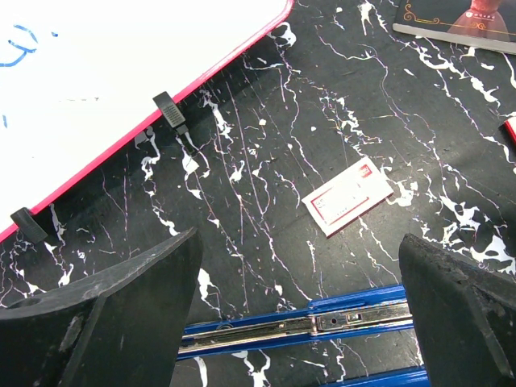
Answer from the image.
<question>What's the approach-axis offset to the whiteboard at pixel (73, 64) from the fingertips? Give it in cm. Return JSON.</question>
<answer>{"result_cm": 16.9}</answer>
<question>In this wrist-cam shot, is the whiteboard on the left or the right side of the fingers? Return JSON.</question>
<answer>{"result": "left"}</answer>
